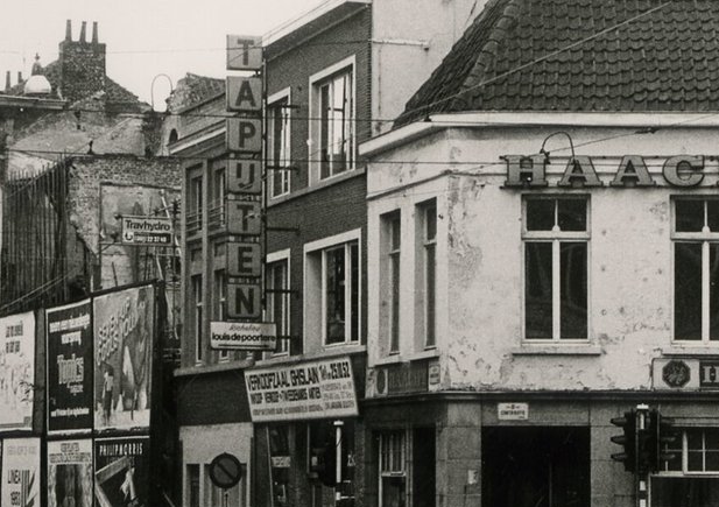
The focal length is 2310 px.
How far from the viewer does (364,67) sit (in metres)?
42.8

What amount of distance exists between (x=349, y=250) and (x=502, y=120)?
623cm

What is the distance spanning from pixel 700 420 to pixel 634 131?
4.82 meters

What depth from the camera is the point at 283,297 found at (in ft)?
152

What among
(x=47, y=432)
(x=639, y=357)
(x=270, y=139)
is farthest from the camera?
(x=47, y=432)

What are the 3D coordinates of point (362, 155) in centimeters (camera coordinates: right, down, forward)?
(6, -176, 4148)

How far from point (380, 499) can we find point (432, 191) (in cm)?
592

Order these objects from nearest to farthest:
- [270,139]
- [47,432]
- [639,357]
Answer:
1. [639,357]
2. [270,139]
3. [47,432]

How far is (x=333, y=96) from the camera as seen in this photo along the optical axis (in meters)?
44.6

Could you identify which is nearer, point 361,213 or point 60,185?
point 361,213

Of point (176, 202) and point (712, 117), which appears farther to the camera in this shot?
point (176, 202)

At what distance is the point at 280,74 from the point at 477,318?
38.3 ft

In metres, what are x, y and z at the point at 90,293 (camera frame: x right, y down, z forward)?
(-7.20, 1.06, 61.63)

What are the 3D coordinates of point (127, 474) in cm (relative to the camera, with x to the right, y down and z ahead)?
(-534, 510, 5307)

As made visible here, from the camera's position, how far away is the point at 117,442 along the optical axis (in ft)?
179

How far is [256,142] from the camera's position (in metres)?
45.8

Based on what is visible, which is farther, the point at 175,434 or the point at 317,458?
the point at 175,434

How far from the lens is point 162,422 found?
5220 cm

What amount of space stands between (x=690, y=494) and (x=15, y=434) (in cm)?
3063

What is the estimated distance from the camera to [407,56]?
42.6m

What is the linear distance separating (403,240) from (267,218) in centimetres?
779

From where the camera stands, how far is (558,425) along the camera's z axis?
123 ft

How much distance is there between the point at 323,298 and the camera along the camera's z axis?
4489 centimetres
